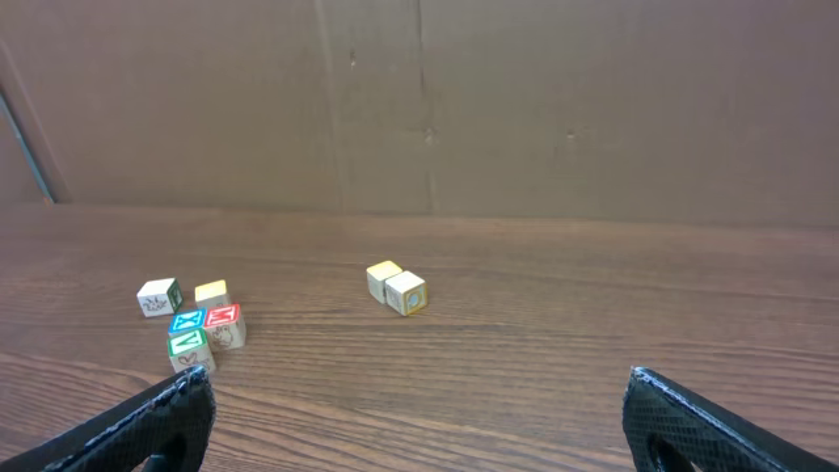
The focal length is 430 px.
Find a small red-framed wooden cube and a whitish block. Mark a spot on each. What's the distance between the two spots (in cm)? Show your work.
Small red-framed wooden cube: at (226, 329), depth ≈ 39.1 cm
Whitish block: at (407, 289), depth ≈ 41.7 cm
Gap across the image ≈ 17.0 cm
Depth gap = 41.7 - 39.1 = 2.6 cm
Distance = sqrt(gap across the image^2 + depth gap^2) = sqrt(17.0^2 + 2.6^2) = 17.2 cm
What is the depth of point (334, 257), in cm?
55.4
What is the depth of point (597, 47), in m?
0.513
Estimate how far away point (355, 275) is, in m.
0.508
